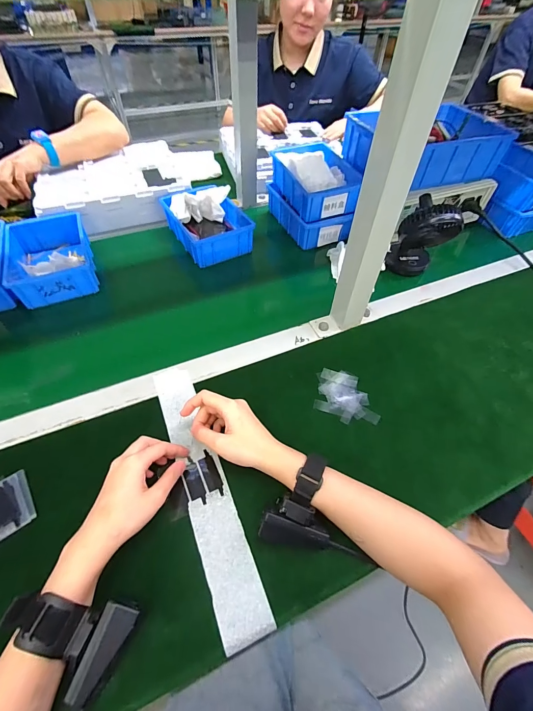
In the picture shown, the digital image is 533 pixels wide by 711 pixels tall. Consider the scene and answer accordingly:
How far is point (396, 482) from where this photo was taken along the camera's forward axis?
0.376m

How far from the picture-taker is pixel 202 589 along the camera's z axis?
31.7 cm

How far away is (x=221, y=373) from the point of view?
47.4cm

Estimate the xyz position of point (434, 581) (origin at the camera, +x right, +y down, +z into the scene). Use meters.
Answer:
(0.150, 0.202, 0.286)

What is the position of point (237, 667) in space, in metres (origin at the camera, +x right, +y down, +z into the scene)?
(-0.035, 0.377, 0.386)

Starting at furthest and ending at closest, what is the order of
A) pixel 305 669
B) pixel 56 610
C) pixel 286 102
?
pixel 286 102 → pixel 305 669 → pixel 56 610

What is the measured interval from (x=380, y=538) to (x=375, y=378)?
0.749ft

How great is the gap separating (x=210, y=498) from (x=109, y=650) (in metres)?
0.147

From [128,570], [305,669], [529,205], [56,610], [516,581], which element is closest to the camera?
[56,610]

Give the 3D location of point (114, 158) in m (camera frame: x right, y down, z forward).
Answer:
(-0.378, -0.491, 0.796)

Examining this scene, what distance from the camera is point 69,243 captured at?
66.4 centimetres

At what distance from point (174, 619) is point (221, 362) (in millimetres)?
301

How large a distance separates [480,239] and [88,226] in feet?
2.882

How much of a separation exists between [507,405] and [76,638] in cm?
55.5

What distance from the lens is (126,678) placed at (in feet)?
0.912

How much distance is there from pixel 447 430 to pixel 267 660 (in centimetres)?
37.0

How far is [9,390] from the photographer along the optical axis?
0.580 meters

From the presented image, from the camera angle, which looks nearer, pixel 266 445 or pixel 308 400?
pixel 266 445

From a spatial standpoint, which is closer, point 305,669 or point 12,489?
point 12,489

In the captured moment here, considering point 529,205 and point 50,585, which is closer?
point 50,585

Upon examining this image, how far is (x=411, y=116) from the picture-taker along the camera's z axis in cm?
30.5

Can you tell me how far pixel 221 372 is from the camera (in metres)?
0.475

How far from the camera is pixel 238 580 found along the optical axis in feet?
1.064
